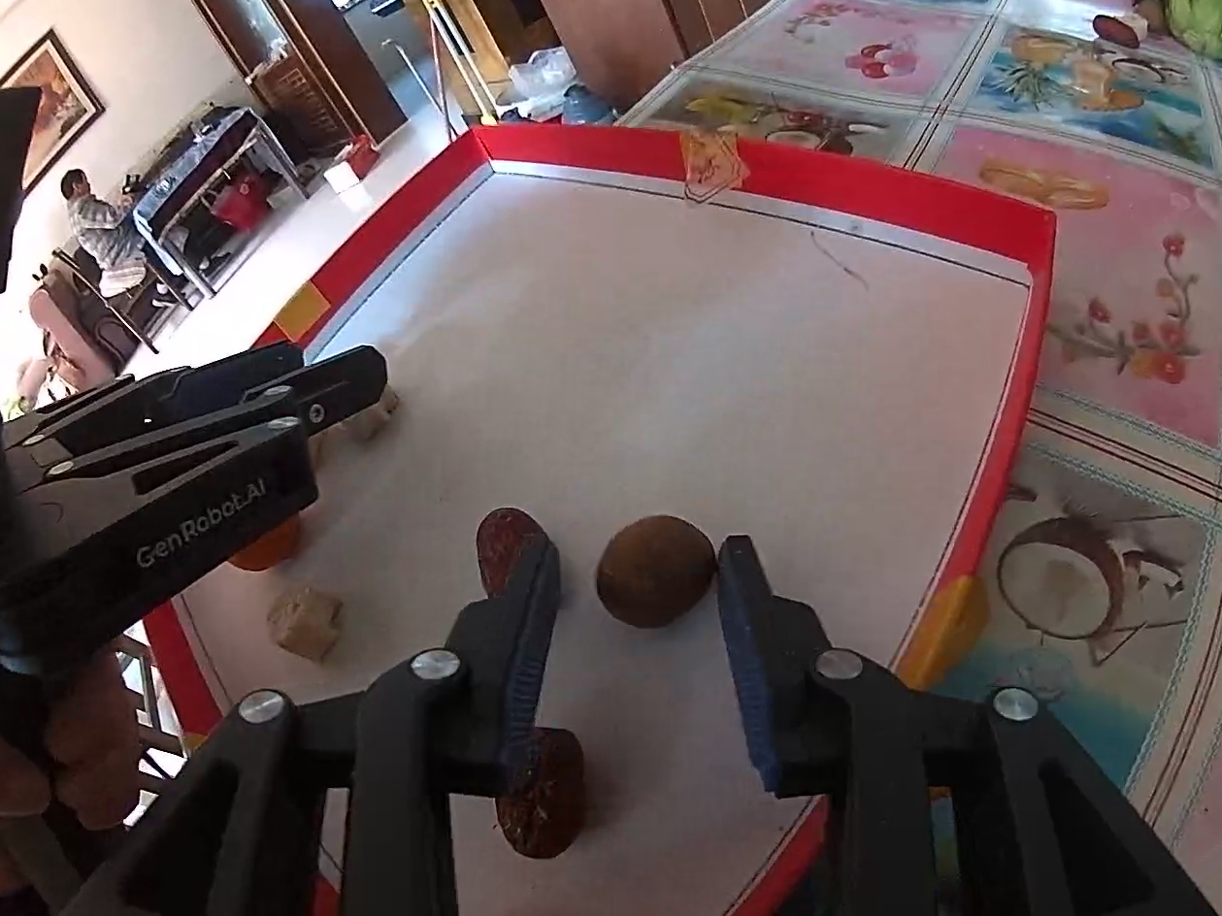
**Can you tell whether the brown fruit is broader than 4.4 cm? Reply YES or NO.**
NO.

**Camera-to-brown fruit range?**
11.6 cm.

